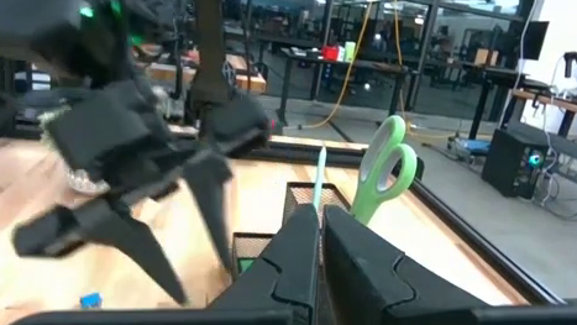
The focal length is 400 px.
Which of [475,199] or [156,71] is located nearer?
[156,71]

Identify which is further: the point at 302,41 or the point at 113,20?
the point at 302,41

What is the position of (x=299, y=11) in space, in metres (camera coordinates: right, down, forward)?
(0.116, -1.559, 4.103)

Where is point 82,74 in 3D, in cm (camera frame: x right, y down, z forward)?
(-12.3, -5.2, 23.7)

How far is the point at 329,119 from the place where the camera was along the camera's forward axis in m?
4.539

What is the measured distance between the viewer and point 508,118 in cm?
366.1

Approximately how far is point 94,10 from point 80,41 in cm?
2.0

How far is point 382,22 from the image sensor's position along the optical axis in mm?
4248

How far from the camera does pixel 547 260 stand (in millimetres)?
2363

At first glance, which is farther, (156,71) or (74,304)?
(156,71)

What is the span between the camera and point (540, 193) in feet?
10.713

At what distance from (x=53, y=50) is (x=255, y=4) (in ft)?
13.690

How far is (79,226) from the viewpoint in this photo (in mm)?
259

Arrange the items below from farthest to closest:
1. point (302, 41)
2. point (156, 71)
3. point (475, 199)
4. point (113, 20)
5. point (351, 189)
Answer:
point (302, 41)
point (475, 199)
point (156, 71)
point (351, 189)
point (113, 20)

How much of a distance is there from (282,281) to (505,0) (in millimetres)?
5182

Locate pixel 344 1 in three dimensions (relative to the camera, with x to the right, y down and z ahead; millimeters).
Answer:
(581, -1677, 4135)

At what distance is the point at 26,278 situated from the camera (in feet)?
1.206

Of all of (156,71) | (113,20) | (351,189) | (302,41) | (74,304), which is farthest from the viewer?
(302,41)

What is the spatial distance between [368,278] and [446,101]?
5028 mm

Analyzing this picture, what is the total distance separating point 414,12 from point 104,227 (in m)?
4.566

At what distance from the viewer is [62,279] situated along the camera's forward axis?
14.70 inches

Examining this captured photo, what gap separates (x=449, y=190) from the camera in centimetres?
320.4

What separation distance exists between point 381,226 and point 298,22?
3.886 metres
